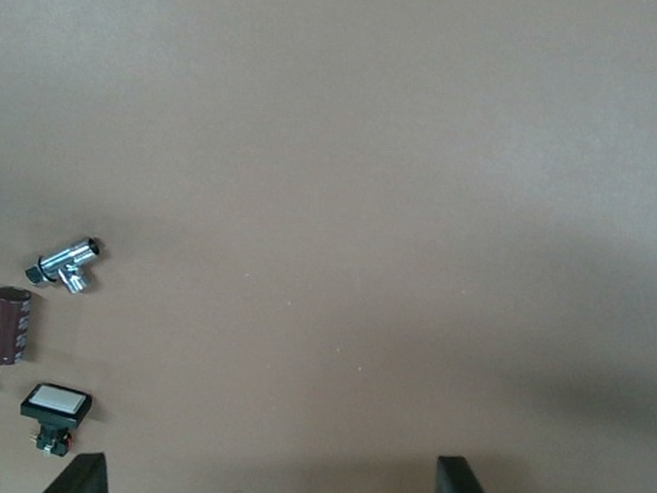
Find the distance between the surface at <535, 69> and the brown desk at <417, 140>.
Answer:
4.0 inches
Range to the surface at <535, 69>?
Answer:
17.1 inches
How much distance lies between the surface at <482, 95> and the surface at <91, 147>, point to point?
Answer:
12.2 inches
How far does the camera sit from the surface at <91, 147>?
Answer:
17.4 inches
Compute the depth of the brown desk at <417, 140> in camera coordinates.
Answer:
17.5 inches
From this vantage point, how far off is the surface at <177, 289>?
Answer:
18.4 inches
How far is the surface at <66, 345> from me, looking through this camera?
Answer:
18.7 inches
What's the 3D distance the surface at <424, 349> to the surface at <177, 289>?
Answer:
8.6 inches
